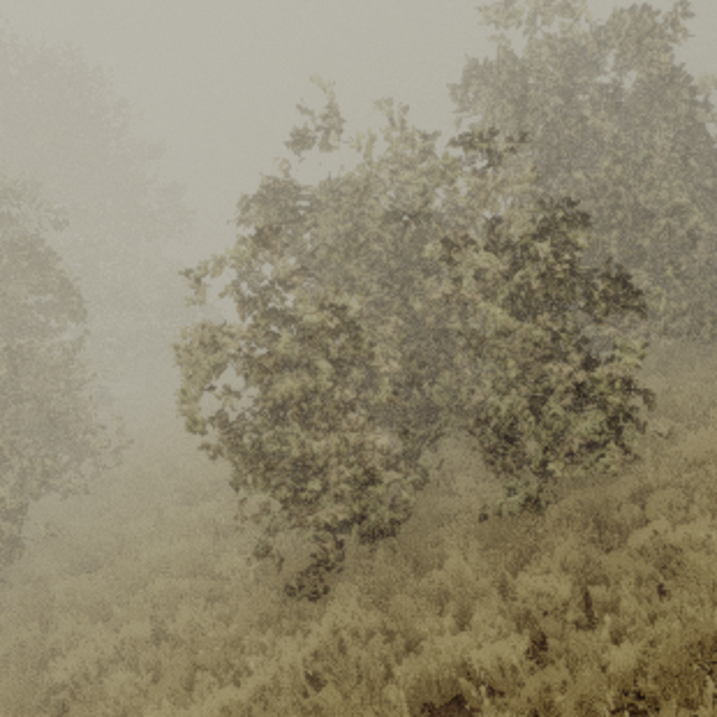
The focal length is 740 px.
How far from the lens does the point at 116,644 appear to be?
8495 mm

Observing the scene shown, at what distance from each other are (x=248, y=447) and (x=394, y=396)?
1620 mm

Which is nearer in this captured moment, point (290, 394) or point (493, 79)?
point (290, 394)

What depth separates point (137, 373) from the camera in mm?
34591

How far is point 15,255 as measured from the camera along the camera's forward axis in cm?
1320

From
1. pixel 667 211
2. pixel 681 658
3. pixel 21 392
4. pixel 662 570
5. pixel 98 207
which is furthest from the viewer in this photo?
pixel 98 207

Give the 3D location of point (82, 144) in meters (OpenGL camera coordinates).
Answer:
(-10.10, 8.02, -28.10)

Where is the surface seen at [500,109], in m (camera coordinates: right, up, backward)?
(2.51, 4.37, -12.50)

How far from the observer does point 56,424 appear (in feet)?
49.9

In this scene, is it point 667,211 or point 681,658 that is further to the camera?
point 667,211

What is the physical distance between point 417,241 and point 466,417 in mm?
2529

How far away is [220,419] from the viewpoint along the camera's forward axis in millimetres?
7953

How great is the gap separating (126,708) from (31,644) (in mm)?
1806

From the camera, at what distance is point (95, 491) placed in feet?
52.7

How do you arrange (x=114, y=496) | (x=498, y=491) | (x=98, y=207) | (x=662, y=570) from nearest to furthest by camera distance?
1. (x=662, y=570)
2. (x=498, y=491)
3. (x=114, y=496)
4. (x=98, y=207)

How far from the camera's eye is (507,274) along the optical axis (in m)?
7.51

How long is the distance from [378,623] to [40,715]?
11.4 feet

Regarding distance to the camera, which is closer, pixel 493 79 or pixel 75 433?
pixel 493 79

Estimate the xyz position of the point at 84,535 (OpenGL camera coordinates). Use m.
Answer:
(-4.13, -2.67, -12.02)

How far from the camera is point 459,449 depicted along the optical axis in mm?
11108

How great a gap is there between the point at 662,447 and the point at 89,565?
9051mm

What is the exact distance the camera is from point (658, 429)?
8.39 metres

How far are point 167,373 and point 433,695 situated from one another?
94.4ft
